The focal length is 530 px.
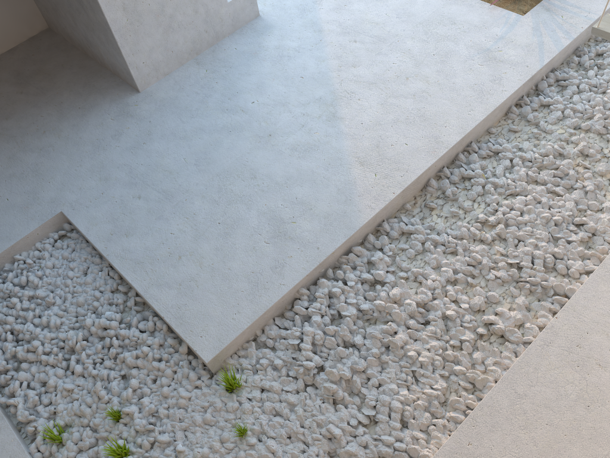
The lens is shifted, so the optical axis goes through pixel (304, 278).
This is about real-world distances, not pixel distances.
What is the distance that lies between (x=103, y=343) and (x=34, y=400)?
1.10 feet

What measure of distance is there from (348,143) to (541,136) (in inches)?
37.8

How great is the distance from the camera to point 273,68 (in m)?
3.01

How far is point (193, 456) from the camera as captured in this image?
192 centimetres

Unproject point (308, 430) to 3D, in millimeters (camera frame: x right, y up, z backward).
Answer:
(12, -559, -1937)

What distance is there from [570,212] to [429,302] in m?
0.80

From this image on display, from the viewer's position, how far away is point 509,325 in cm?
208

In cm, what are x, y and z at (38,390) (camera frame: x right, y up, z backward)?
(-110, -46, -217)

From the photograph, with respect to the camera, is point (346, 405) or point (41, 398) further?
point (41, 398)

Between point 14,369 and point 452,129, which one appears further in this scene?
point 452,129

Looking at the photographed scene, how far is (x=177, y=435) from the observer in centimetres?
197

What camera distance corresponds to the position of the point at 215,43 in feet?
10.5

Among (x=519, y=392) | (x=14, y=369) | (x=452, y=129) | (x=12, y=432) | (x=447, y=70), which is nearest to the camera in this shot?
(x=519, y=392)

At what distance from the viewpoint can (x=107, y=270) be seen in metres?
2.45

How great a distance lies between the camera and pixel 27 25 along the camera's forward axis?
11.4 ft

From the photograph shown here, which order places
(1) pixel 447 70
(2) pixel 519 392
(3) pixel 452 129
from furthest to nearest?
(1) pixel 447 70 → (3) pixel 452 129 → (2) pixel 519 392

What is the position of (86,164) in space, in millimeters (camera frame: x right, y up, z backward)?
(-1146, 597, -2760)

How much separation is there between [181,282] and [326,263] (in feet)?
2.06

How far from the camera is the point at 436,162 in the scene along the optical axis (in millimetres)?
2480

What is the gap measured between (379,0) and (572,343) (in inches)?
94.7

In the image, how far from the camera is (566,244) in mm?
2230

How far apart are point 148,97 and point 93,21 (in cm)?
46

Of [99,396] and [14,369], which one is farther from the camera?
[14,369]
